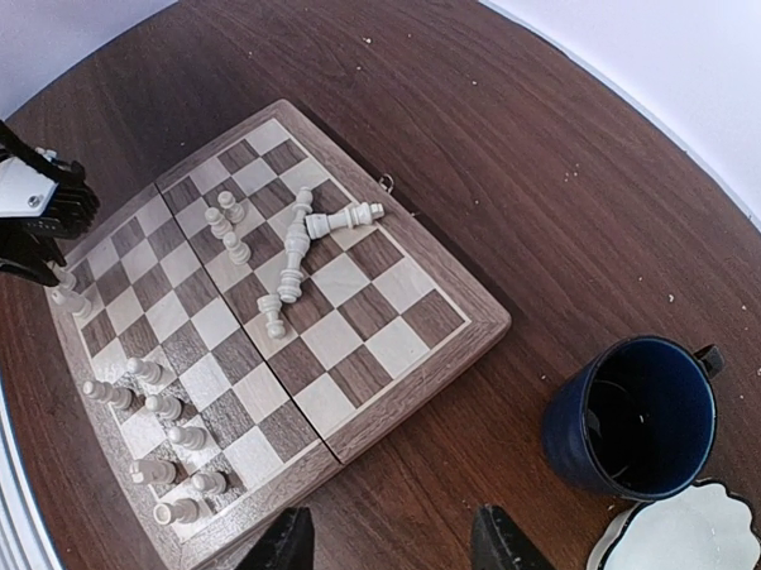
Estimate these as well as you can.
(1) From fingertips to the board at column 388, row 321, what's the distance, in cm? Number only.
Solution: 18.9
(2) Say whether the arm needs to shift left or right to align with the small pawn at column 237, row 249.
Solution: left
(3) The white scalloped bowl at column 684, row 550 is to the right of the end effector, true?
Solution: yes
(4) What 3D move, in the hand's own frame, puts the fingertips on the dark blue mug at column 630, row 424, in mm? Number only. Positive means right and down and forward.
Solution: 166, 93, 137
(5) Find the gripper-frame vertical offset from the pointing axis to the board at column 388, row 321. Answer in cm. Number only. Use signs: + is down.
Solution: 3.7
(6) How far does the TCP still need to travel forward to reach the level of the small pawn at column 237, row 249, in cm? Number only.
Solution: 22.3
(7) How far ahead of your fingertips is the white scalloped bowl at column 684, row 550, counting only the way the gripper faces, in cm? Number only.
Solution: 6.4
